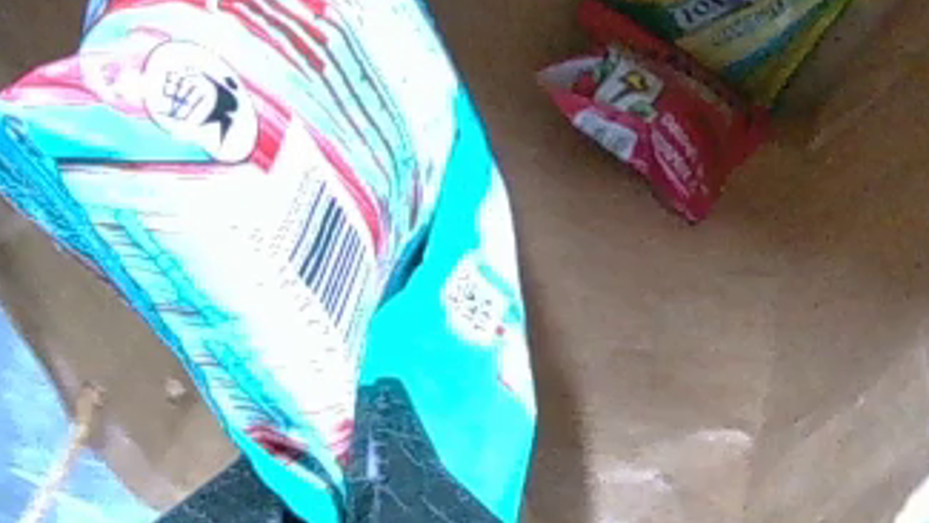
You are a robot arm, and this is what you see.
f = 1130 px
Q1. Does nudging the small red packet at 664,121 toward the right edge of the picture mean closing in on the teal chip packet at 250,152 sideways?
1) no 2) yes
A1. 1

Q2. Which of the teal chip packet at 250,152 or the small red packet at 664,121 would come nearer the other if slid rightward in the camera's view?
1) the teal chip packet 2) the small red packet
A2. 1

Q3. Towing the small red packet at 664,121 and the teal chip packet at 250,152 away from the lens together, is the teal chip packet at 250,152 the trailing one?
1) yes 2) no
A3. 1

